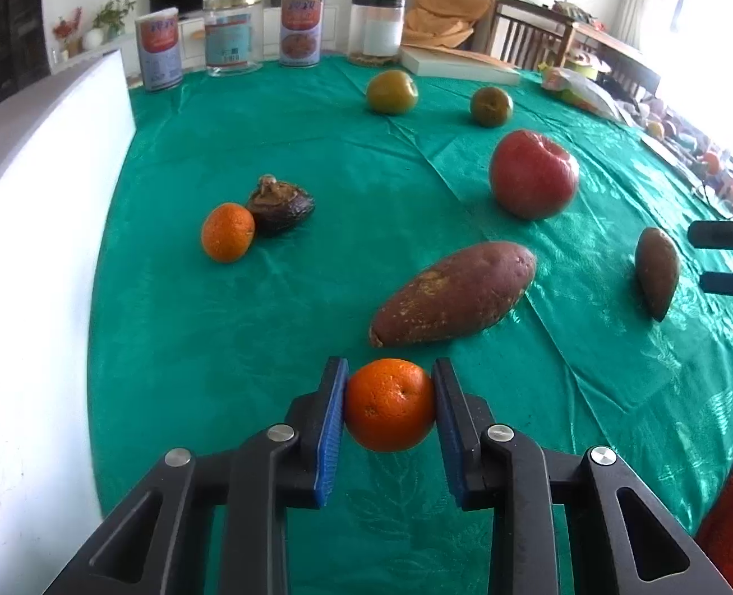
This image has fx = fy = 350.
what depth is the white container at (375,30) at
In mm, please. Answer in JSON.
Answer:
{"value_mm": 397}
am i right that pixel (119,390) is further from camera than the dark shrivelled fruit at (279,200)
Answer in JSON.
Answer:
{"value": false}
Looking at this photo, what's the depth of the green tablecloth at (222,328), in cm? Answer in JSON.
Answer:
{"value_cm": 15.9}
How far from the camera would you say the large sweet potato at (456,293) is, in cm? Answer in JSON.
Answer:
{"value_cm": 14.5}
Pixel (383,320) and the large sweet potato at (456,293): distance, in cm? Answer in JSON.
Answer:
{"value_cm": 3.3}
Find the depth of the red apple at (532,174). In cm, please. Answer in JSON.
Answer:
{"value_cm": 19.7}
